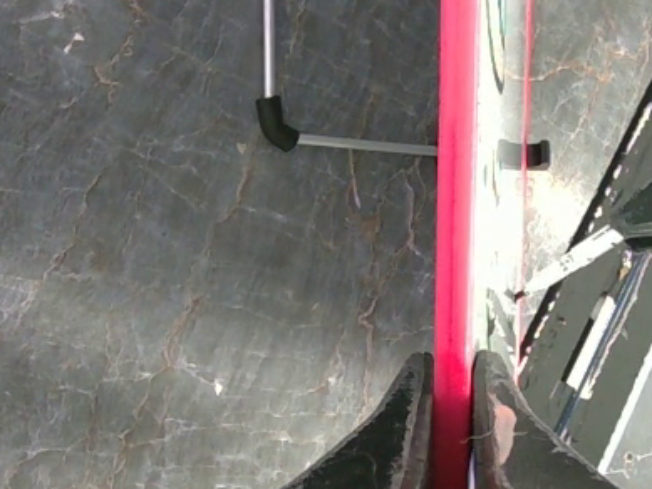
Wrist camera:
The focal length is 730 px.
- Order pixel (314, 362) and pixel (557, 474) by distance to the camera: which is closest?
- pixel (557, 474)
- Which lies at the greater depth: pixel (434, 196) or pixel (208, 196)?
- pixel (434, 196)
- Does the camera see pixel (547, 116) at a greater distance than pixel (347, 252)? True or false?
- true
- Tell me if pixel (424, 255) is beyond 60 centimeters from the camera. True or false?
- false
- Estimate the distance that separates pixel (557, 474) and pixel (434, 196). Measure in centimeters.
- 31.6 centimeters
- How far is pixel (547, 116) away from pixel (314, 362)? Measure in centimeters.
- 20.9 centimeters
